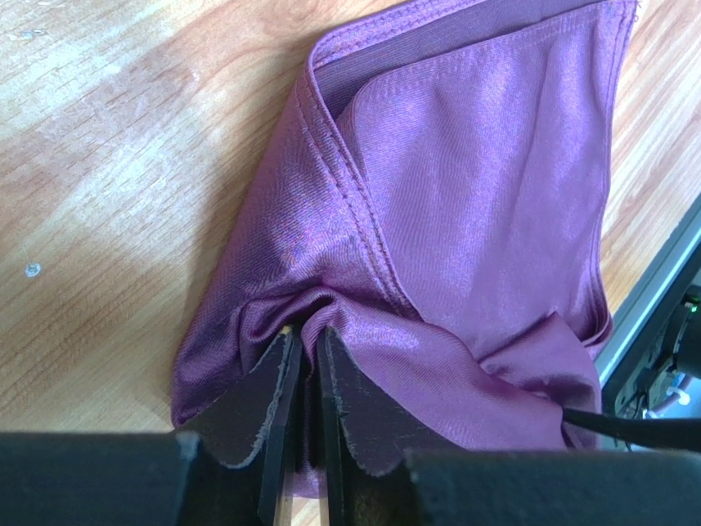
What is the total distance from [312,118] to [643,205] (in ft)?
0.878

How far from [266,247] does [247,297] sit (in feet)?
0.046

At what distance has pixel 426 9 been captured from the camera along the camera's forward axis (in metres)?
0.160

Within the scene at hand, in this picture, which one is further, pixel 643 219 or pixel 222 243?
pixel 643 219

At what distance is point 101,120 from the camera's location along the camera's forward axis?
4.11 inches

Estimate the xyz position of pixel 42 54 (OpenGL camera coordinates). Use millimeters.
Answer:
(-57, 39, -94)

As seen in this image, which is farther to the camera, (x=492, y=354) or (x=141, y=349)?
(x=492, y=354)

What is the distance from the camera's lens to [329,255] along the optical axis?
0.497 feet

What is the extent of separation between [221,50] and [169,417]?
9.2 centimetres

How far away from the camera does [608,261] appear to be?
12.39 inches

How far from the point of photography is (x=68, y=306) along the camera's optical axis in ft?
0.360

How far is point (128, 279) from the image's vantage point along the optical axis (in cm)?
11.7

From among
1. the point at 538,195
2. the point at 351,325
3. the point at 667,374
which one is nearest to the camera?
the point at 351,325

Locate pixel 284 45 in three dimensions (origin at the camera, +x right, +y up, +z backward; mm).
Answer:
(-16, 53, -129)

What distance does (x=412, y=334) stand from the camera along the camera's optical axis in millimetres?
183

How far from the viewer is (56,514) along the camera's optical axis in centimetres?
2.9

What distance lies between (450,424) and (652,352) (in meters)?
0.257

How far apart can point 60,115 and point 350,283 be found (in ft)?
0.303

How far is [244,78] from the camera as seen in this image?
12.4cm

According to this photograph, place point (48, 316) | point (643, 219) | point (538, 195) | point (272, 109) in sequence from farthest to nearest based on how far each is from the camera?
1. point (643, 219)
2. point (538, 195)
3. point (272, 109)
4. point (48, 316)

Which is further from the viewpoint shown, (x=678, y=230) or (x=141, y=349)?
(x=678, y=230)

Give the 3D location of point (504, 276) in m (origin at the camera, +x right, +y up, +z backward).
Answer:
(0.065, -0.006, -0.234)

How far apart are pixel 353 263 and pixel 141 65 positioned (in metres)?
0.081
